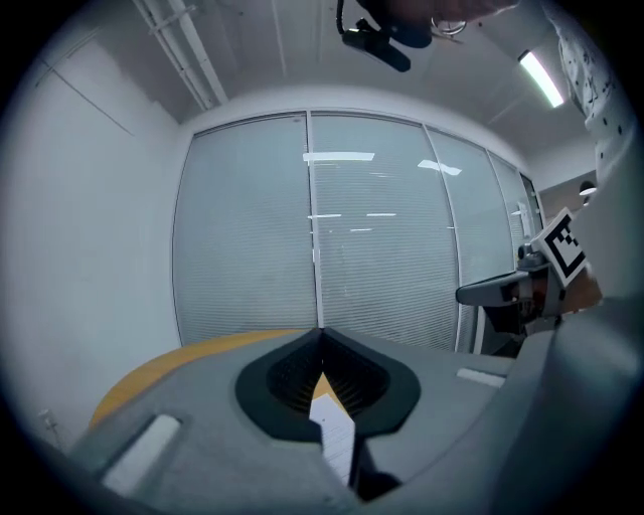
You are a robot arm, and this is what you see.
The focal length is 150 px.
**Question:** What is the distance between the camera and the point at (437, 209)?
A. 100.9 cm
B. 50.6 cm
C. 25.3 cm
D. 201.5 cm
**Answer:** A.

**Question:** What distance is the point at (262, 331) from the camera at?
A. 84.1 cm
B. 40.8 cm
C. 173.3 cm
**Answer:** A.

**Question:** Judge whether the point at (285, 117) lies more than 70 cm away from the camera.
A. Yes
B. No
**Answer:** A.

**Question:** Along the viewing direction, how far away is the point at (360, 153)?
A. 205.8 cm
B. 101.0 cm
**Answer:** B.

